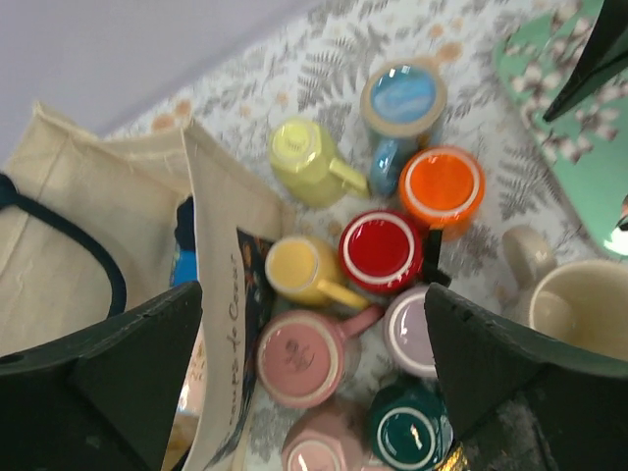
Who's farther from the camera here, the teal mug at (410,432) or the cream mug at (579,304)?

the cream mug

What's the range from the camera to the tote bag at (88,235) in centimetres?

34.1 cm

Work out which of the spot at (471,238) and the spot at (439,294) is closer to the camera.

the spot at (439,294)

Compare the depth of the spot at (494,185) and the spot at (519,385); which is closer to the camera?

the spot at (519,385)

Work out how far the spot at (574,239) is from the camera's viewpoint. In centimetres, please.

41.2 cm

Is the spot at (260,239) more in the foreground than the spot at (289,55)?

yes

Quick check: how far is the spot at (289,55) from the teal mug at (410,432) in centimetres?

50.4 cm

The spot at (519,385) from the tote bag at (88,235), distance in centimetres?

36.1 cm

